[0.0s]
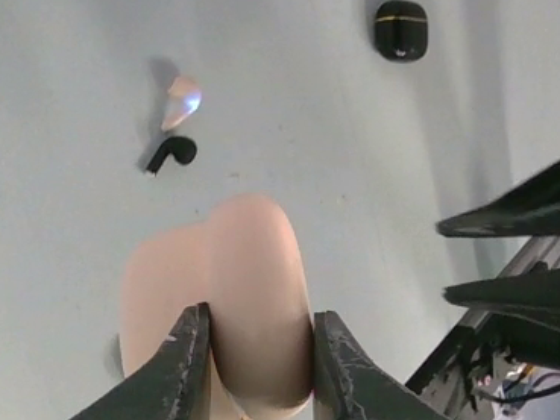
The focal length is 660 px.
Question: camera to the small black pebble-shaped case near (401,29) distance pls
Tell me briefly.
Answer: 48.3 centimeters from the camera.

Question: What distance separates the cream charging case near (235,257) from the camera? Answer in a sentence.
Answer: I'd estimate 14.3 centimeters.

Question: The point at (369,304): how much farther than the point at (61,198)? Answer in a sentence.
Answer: It's 19.5 centimeters deeper.

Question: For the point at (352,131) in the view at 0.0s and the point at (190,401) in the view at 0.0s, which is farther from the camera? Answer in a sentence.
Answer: I'd go with the point at (352,131) in the view at 0.0s.

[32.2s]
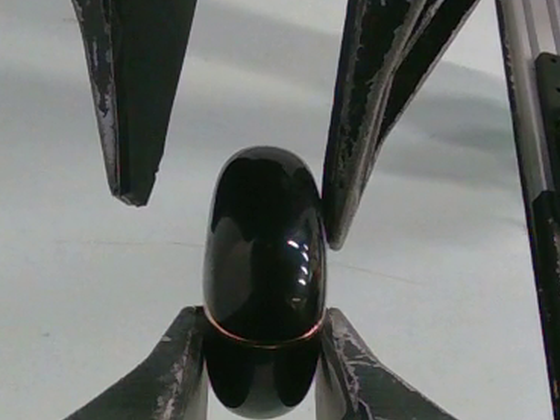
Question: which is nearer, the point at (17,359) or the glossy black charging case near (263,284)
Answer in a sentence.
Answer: The glossy black charging case near (263,284) is in front.

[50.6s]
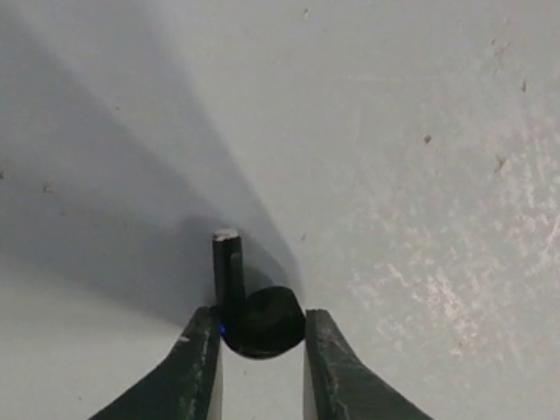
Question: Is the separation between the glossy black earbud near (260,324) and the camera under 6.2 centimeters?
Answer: No.

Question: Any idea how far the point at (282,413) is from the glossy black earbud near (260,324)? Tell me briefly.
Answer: Looks like 4.4 centimeters.

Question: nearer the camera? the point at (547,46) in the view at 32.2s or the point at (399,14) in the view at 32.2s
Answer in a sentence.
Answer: That's the point at (399,14) in the view at 32.2s.

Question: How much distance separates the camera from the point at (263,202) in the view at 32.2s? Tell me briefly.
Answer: Close to 12.6 centimeters.

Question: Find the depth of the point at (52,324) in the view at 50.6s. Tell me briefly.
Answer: 14.1 centimeters or so.

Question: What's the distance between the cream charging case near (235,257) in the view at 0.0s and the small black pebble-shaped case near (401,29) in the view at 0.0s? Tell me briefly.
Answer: Around 38.1 centimeters.

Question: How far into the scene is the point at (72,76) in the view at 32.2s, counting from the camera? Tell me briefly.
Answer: About 50.8 centimeters from the camera.

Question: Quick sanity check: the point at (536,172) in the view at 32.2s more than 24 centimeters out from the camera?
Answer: Yes.

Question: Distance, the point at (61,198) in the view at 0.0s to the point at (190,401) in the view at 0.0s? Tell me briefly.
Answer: Just about 24.1 centimeters.

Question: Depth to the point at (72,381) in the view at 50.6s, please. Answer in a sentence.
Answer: That's 15.1 centimeters.

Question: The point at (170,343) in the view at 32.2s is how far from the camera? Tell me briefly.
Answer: 11.6 centimeters or so.

